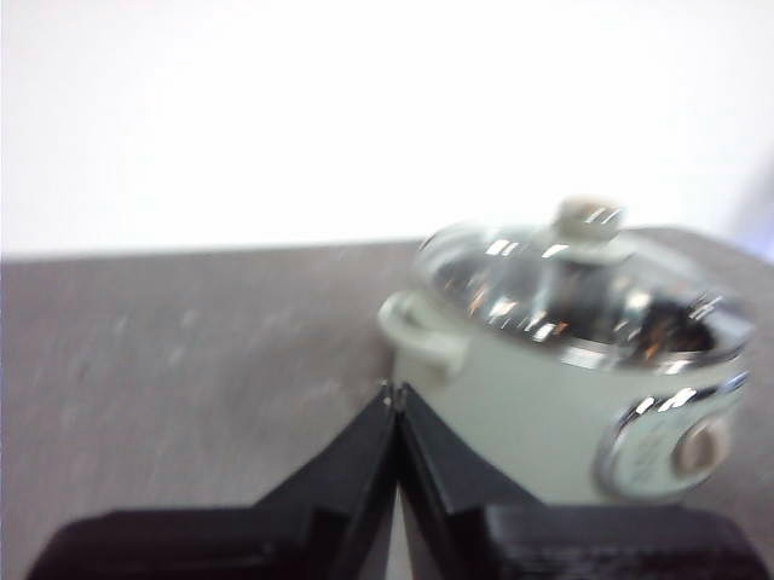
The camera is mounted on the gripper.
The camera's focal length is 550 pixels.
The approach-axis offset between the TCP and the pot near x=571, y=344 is 0.181 m.
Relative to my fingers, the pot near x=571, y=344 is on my right.
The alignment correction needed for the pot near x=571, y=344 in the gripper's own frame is 0.100 m to the right and 0.070 m down.
